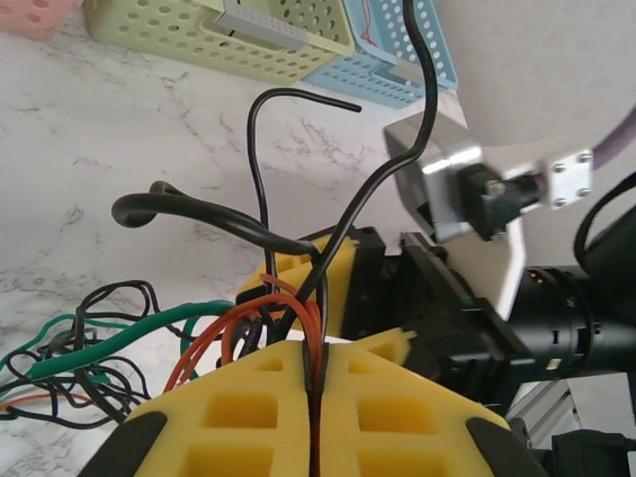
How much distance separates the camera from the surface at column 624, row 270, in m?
Measured from the camera, the surface at column 624, row 270 is 0.181 metres away.
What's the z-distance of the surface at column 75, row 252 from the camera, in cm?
From the lens, the surface at column 75, row 252 is about 25.9 centimetres away.
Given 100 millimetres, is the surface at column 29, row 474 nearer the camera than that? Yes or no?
no
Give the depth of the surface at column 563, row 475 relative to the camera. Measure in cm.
The depth of the surface at column 563, row 475 is 42.0 centimetres.
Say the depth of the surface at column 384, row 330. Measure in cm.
The range from the camera to the surface at column 384, row 330 is 22.9 centimetres.
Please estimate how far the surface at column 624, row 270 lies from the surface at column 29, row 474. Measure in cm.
The distance from the surface at column 624, row 270 to the surface at column 29, row 474 is 29.1 centimetres.
